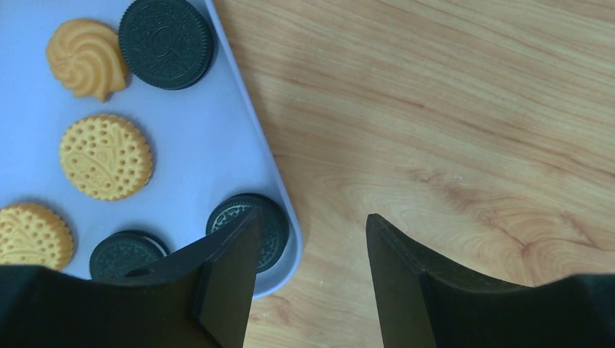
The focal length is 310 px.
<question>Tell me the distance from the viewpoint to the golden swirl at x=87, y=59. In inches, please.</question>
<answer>6.2 in.</answer>
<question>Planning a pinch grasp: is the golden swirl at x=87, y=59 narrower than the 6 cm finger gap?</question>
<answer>Yes.</answer>
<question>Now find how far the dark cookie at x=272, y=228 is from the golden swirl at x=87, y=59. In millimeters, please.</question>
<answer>130 mm.</answer>
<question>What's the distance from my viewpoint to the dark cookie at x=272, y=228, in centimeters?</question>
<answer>17.7 cm.</answer>
